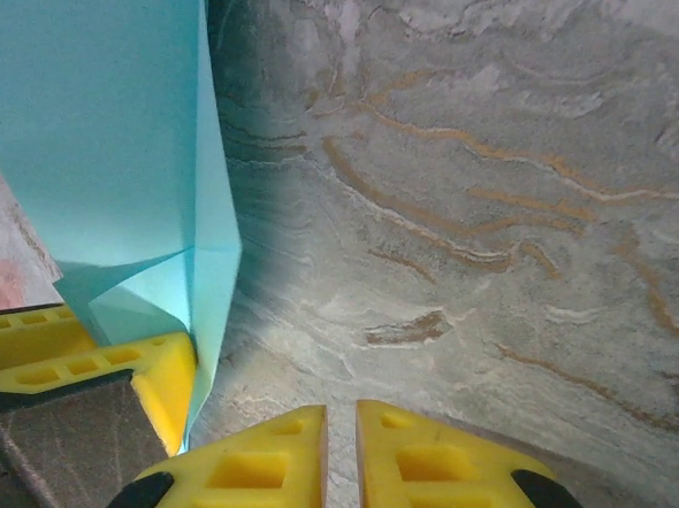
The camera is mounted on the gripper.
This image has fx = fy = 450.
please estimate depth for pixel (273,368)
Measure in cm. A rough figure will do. Around 14 cm.
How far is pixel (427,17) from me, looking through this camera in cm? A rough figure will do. Around 9 cm.
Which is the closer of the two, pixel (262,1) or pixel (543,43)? Pixel (543,43).
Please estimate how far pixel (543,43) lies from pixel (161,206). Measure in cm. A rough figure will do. Around 11 cm.
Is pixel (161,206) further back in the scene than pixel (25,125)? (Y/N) Y.
